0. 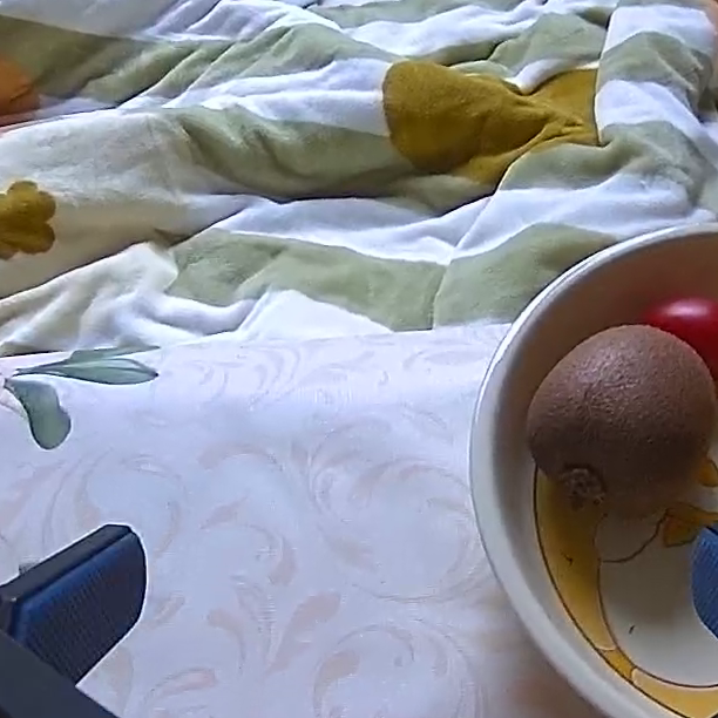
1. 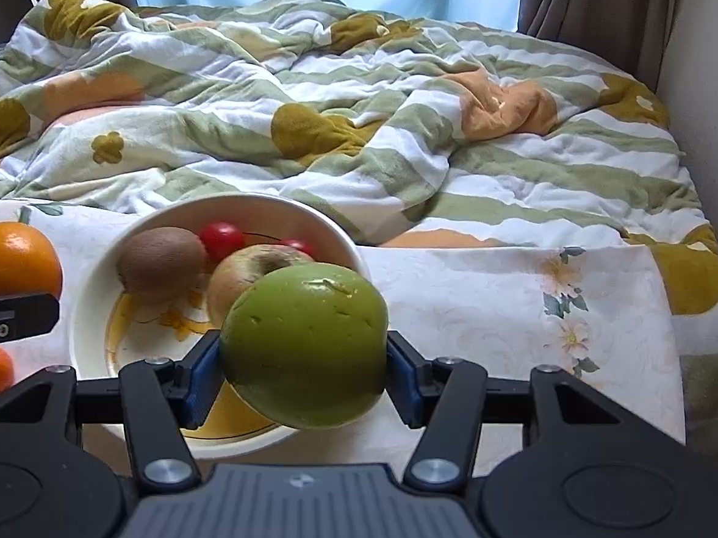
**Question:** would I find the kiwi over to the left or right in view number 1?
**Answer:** left

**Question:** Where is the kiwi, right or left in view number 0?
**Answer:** right

